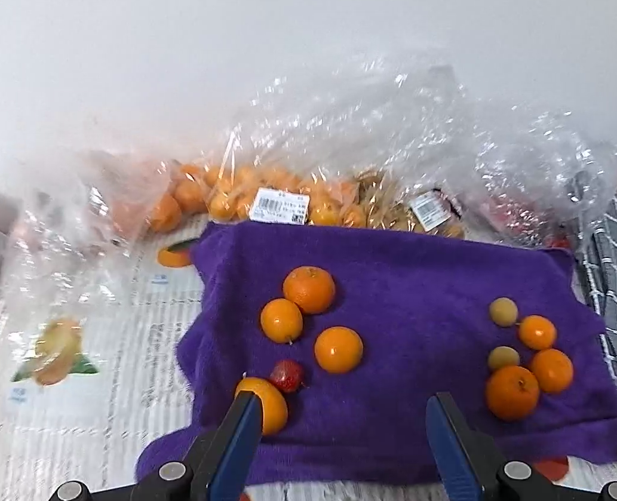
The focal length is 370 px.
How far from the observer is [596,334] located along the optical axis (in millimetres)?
254

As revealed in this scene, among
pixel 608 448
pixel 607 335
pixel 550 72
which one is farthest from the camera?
pixel 550 72

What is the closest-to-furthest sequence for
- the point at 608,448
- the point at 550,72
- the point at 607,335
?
1. the point at 608,448
2. the point at 607,335
3. the point at 550,72

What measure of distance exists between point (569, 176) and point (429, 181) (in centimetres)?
16.2

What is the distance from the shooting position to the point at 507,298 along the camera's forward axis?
1.071 feet

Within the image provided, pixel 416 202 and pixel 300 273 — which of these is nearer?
pixel 300 273

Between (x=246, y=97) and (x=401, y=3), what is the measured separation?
8.37 inches

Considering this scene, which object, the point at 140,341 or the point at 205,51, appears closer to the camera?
the point at 140,341

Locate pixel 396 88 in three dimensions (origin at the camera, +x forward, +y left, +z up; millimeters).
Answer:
(388, -96, 190)

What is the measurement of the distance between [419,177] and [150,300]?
301 mm

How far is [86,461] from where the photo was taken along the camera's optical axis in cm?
18.9

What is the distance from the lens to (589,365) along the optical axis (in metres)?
0.24

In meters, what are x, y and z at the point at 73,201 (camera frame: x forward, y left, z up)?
(0.295, 0.222, 0.054)

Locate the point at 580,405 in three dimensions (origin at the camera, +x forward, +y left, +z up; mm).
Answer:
(227, -230, -124)

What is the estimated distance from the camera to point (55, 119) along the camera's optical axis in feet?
1.23

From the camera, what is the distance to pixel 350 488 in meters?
0.20

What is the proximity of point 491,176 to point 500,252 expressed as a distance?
104 mm

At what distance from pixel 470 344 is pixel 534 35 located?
419mm

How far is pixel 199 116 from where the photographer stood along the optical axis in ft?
1.36

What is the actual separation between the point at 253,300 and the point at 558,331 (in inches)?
11.30

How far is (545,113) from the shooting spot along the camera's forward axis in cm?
28.6

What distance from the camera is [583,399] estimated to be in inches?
9.02

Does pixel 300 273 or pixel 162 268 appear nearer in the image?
pixel 300 273
